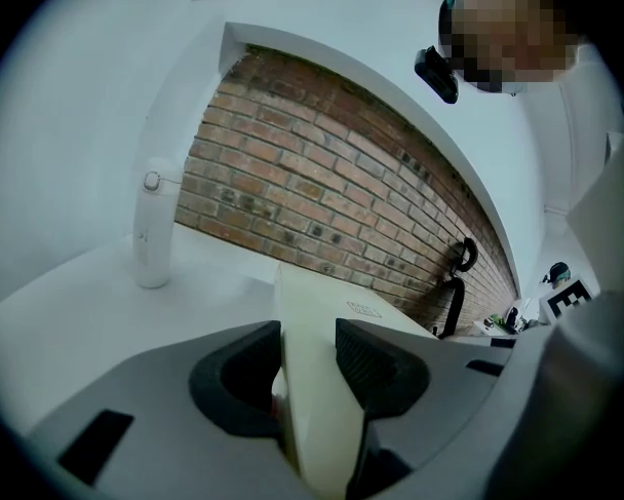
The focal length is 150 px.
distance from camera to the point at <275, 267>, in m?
0.52m
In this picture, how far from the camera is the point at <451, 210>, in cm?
66cm
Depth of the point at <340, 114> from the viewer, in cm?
44cm
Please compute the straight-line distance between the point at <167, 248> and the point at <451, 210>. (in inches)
44in
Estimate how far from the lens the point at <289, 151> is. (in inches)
18in
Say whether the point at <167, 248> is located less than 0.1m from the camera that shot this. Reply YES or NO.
NO
